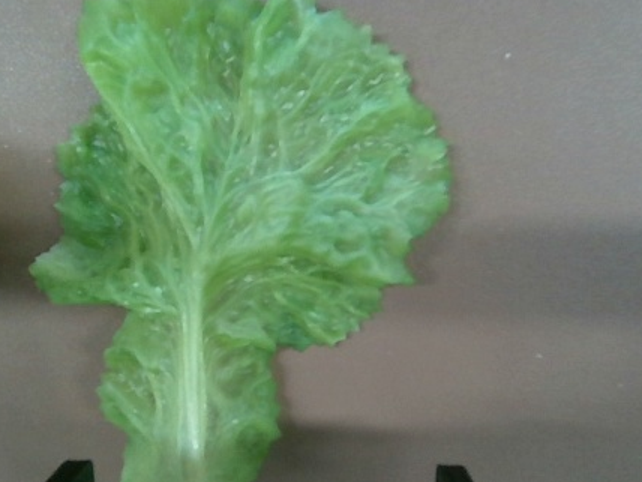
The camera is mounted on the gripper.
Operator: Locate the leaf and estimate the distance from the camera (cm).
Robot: (237, 250), 16.3 cm
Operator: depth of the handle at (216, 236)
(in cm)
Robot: I can't see the handle here.
